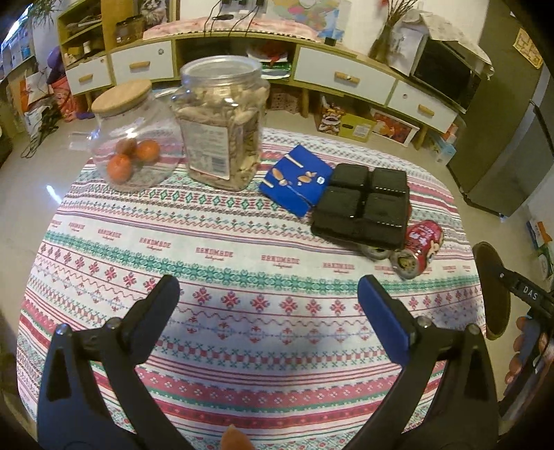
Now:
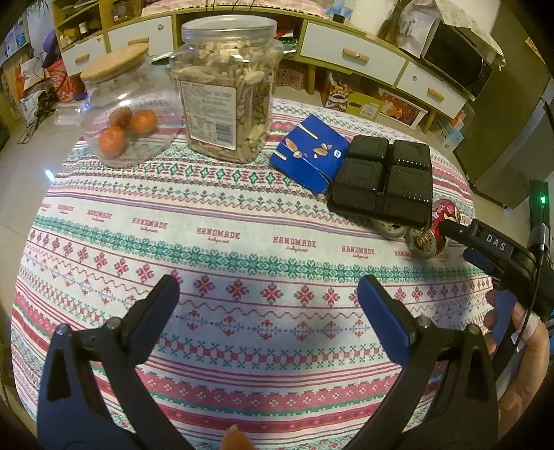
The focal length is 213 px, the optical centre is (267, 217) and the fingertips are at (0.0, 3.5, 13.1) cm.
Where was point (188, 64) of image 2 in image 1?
[187, 104]
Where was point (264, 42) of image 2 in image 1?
[251, 85]
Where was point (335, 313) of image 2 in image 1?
[317, 321]
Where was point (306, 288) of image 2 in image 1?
[290, 299]
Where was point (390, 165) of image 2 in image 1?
[368, 193]
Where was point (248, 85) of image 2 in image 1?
[238, 125]
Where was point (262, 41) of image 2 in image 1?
[249, 84]
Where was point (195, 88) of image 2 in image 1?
[193, 126]
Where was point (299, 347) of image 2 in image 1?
[284, 350]
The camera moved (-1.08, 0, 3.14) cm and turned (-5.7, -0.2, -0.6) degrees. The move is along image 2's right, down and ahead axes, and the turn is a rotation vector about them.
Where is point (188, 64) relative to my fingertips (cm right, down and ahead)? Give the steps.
Same point in image 1: (187, 104)
Lens distortion: too large to triangulate
Depth ~ 14.1 cm
Right of the camera ~ -6.8 cm
Down from the camera ~ -13.3 cm
From the fingertips = (right, down, depth) - fingertips = (-6.8, -13.3, 14.1) - (0.0, 3.5, 13.1) = (-6.8, -16.8, 1.0) cm
Is that point where the fingertips would close? no
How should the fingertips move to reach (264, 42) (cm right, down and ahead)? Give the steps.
Same point in image 1: (251, 85)
Lens distortion: too large to triangulate
Depth ~ 13.8 cm
Right of the camera ~ -0.3 cm
Down from the camera ~ -15.2 cm
From the fingertips = (right, down, depth) - fingertips = (-0.3, -15.2, 13.8) - (0.0, 3.5, 13.1) = (-0.3, -18.7, 0.7) cm
Is that point where the fingertips would close? no
